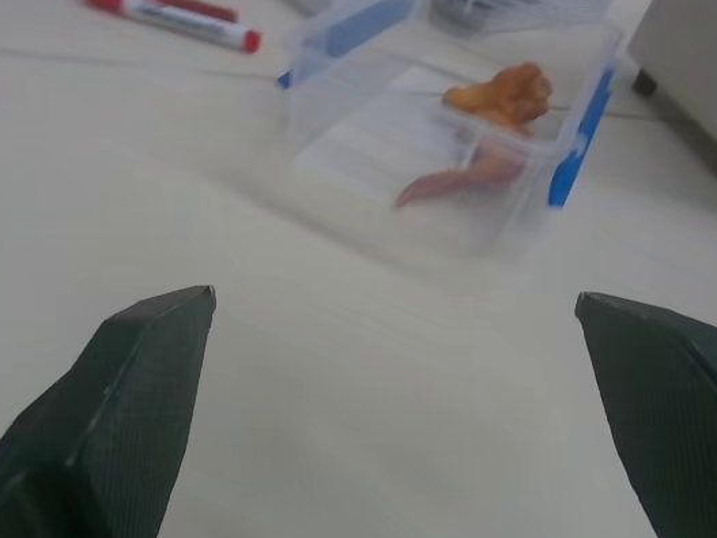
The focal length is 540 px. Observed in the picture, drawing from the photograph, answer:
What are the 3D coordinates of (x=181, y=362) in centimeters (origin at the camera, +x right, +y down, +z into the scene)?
(-2.8, 1.5, 8.4)

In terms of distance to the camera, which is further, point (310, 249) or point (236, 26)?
point (236, 26)

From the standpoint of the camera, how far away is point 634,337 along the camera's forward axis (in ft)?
0.27

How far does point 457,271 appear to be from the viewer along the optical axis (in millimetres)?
208

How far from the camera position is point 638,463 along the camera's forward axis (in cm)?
7.8

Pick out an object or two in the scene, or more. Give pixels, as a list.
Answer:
- container (463, 143)

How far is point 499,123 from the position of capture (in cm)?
29.1

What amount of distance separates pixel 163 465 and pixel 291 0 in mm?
373

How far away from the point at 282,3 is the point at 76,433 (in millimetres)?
374

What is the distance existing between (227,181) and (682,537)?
0.20 m

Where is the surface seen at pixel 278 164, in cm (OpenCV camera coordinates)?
(-3.6, -4.7, 24.0)

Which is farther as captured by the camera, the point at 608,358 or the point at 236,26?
the point at 236,26

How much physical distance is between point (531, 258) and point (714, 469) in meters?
0.16

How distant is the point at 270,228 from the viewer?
211mm

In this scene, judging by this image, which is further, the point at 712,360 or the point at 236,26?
the point at 236,26

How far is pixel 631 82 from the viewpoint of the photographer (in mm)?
369

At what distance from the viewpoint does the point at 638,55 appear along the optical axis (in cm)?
36.7

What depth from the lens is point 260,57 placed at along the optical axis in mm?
307
